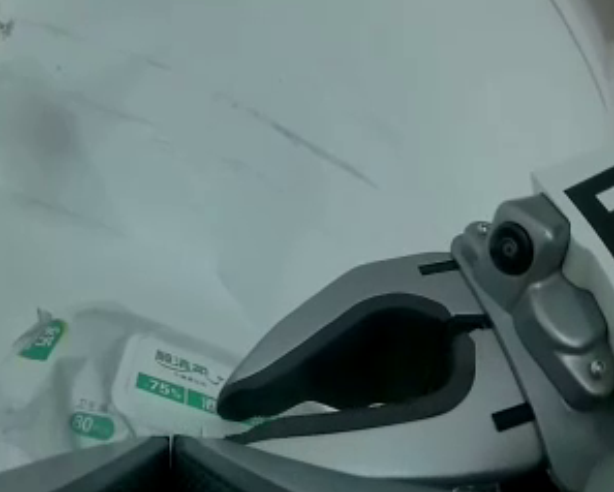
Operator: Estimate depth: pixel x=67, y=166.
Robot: 46.7 cm
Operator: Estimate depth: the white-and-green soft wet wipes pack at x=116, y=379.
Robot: 10.3 cm
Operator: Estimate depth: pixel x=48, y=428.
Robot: 7.3 cm
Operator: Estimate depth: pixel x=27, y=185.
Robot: 43.1 cm
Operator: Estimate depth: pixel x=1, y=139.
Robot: 39.0 cm
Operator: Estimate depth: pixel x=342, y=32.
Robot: 69.4 cm
